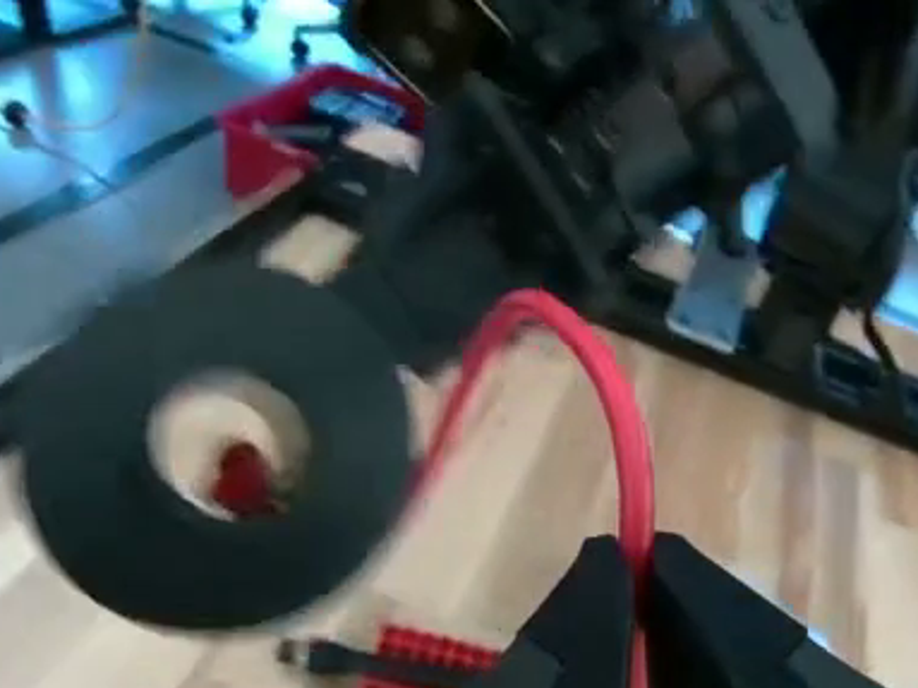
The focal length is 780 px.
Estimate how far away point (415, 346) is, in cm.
17.6
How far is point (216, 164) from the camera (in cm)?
211.7
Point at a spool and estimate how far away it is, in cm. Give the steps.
Position in the image: (185, 566)
Edges: (41, 538), (393, 362)
Size in pixels = √((393 - 41)² + (538 - 362)²) = 394 px
Actual size ≈ 6.4 cm
Depth = focal length × actual size / size in pixels = 780 × 6.4 / 394 = 12.7 cm
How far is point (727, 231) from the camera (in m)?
0.658
